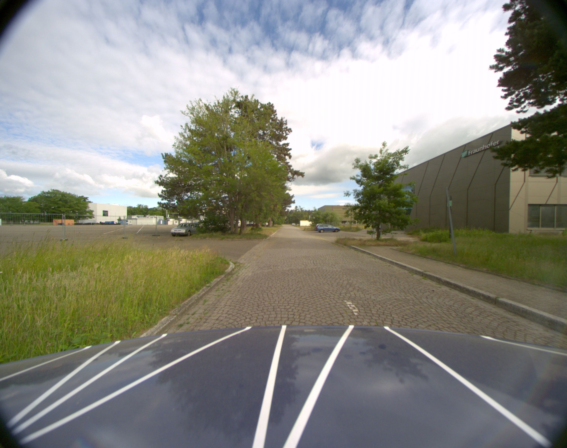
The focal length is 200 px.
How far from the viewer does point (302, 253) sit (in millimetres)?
10791

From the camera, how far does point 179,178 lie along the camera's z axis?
20717 mm

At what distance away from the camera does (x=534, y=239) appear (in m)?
13.9

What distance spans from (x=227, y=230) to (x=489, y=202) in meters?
26.0

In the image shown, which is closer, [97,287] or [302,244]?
[97,287]

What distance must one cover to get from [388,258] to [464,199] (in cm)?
1981

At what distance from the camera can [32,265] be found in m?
3.85

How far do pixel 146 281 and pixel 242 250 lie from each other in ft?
28.2

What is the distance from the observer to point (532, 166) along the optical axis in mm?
8467

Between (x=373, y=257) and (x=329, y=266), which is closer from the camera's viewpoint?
(x=329, y=266)

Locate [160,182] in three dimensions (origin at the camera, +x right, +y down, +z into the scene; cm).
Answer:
(-1480, -526, 2377)

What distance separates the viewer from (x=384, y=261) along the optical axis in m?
8.50

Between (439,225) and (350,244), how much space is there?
551 inches

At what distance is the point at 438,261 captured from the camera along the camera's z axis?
25.8 feet

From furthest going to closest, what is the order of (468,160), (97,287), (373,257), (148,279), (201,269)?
(468,160), (373,257), (201,269), (148,279), (97,287)

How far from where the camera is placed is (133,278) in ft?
11.1

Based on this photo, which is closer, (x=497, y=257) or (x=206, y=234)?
(x=497, y=257)

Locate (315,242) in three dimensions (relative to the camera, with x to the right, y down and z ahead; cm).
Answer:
(267, 141, 1749)

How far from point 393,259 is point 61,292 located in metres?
10.2

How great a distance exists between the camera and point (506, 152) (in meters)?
8.51

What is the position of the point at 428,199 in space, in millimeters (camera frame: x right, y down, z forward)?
(19561, -3600, 27133)

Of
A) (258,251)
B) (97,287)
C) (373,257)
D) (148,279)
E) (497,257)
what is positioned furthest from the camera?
(258,251)

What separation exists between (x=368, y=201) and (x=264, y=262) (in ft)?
30.8
